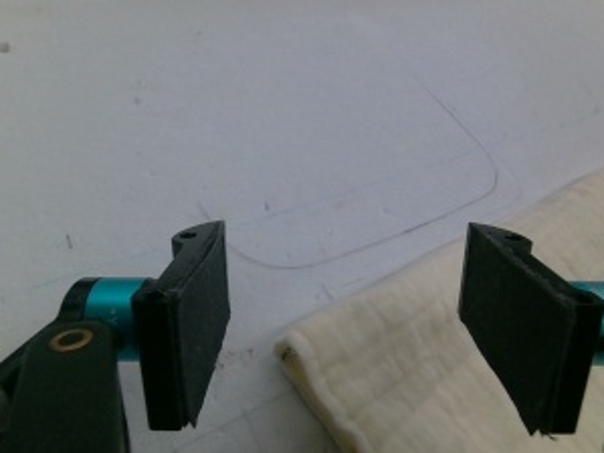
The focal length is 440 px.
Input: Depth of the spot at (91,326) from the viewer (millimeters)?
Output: Approximately 67 millimeters
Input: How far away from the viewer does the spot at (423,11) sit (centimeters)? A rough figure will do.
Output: Approximately 30 centimeters
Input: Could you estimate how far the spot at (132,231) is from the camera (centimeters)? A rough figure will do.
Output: Approximately 14 centimeters
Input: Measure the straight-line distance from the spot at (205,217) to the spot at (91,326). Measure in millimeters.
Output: Approximately 88 millimeters
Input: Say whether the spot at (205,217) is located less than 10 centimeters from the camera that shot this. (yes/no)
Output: No
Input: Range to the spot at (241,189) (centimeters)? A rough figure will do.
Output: Approximately 16 centimeters
